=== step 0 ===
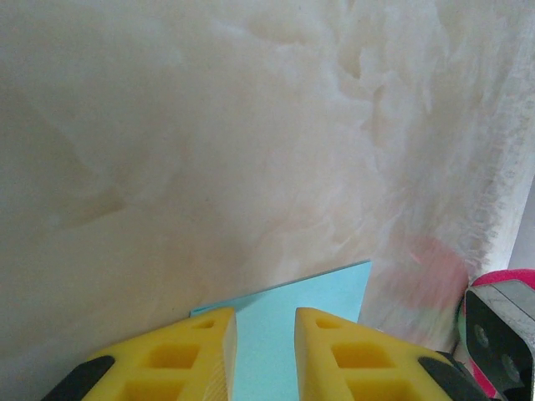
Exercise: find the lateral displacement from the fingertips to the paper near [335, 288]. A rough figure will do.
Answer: 3 centimeters right.
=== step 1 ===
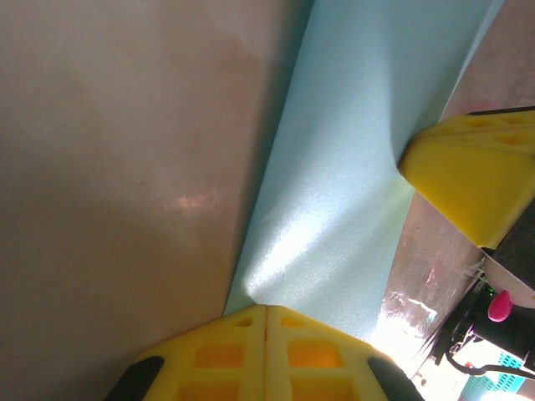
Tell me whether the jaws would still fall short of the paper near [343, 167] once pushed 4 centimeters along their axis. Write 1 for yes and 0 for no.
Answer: 0
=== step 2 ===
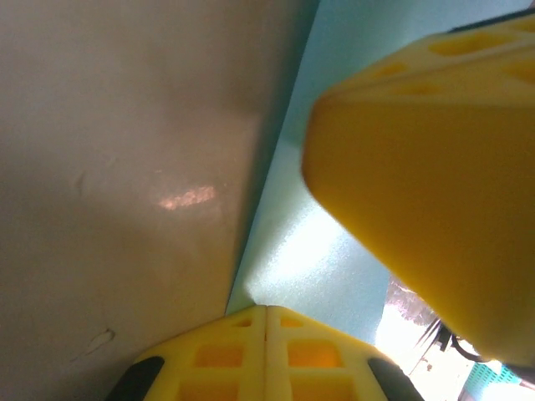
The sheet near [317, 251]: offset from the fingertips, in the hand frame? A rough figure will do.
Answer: I'd say 2 centimeters right, 1 centimeter up and 2 centimeters forward.
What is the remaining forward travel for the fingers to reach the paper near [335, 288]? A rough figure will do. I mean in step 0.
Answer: 4 centimeters more.
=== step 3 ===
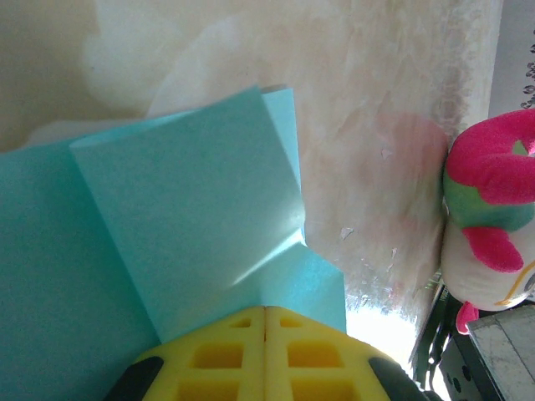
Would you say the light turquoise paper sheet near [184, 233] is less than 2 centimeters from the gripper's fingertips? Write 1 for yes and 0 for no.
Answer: 0
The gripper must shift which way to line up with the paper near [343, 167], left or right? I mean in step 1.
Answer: My answer: right.
